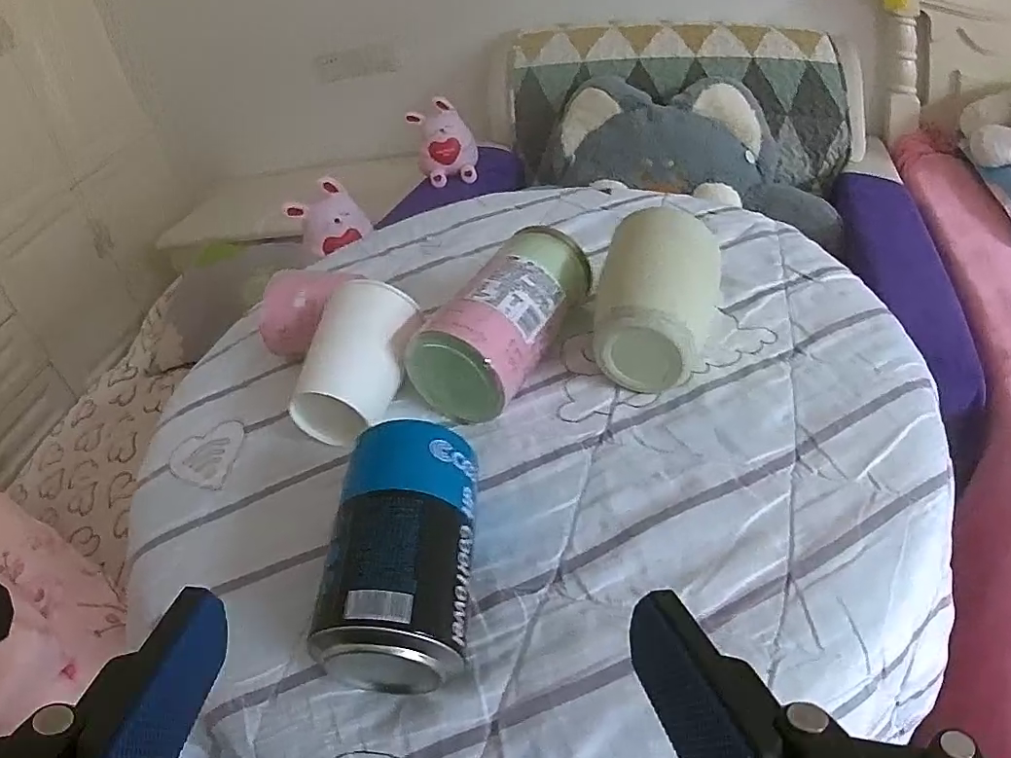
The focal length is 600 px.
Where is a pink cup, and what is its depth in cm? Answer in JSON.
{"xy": [291, 309], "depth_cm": 42.1}
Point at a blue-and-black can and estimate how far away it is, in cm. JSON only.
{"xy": [399, 552], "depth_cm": 23.5}
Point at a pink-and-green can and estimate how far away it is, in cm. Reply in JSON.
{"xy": [496, 338], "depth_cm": 32.7}
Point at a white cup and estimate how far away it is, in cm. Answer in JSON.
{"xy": [351, 362], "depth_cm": 34.6}
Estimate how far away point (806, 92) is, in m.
0.775
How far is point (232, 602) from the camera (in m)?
0.306
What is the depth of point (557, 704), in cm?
22.4
